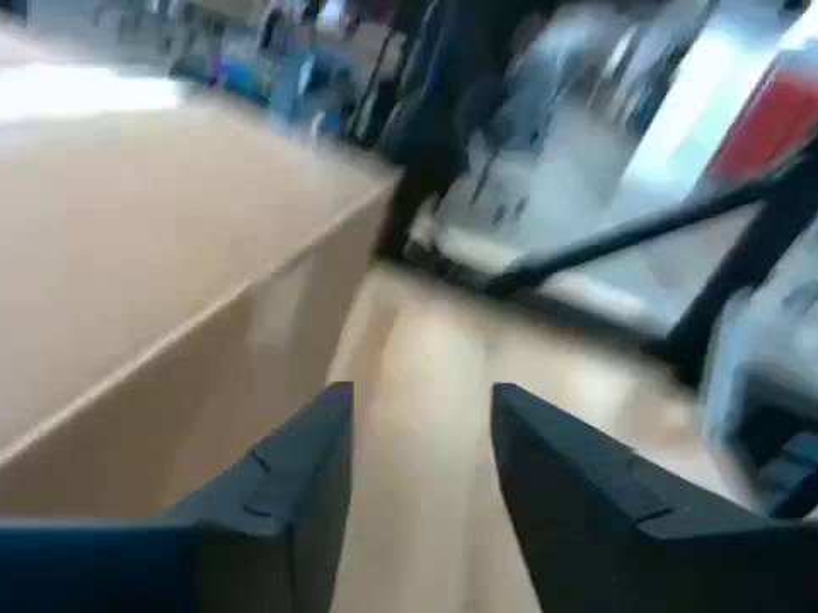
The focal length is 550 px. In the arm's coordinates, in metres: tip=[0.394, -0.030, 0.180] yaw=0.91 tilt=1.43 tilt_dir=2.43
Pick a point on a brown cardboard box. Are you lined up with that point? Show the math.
Brown cardboard box: pixel (91, 271)
Going straight down, the gripper lands at: (376, 504)
Gap right in the picture ~ -0.089 m
Gap up in the picture ~ 0.062 m
Picture right, in the arm's axes = (cos(yaw), sin(yaw)) = (cos(0.91), sin(0.91)) = (0.614, 0.790)
Picture up, in the arm's axes = (-sin(yaw), cos(yaw)) = (-0.790, 0.614)
Move = gap right * picture right + gap up * picture up = -0.089 * (0.614, 0.790) + 0.062 * (-0.790, 0.614) = (-0.104, -0.032) m
Goal = tip + move = (0.394, -0.030) + (-0.104, -0.032) = (0.290, -0.062) m
Length of the move = sqrt((-0.104)**2 + (-0.032)**2) = 0.109 m
Lined up (within 0.02 m)? 0.109 >= 0.02, so no
